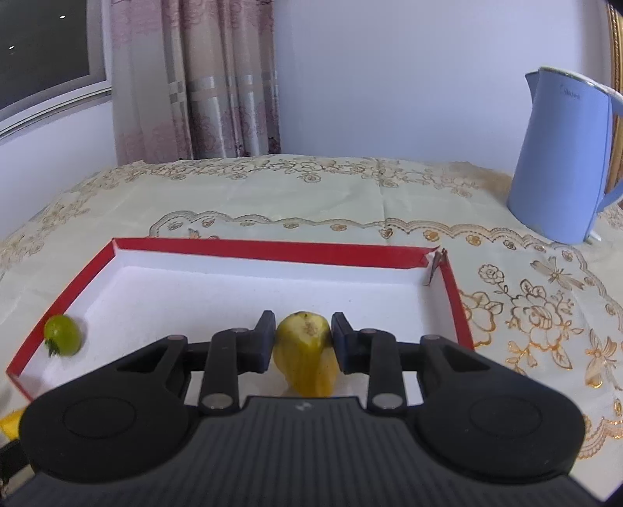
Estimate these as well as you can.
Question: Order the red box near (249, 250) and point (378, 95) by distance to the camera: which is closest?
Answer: The red box near (249, 250).

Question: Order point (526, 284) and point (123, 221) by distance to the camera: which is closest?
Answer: Point (526, 284).

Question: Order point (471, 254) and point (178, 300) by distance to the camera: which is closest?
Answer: Point (178, 300).

